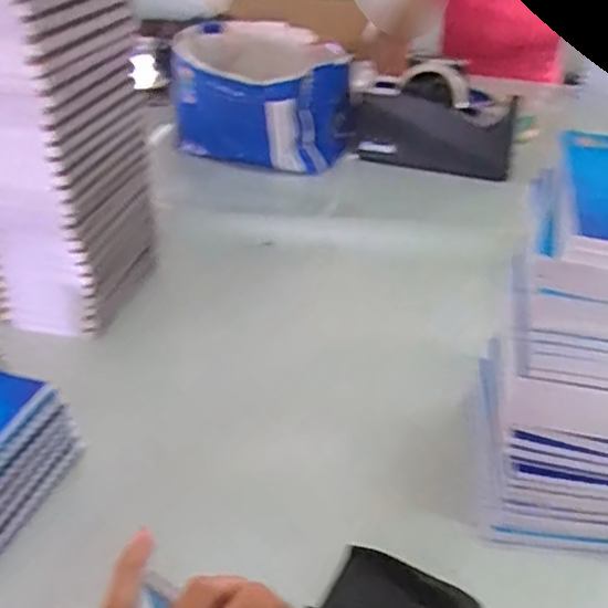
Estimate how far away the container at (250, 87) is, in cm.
83.6
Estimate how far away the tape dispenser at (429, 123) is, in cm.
80.4
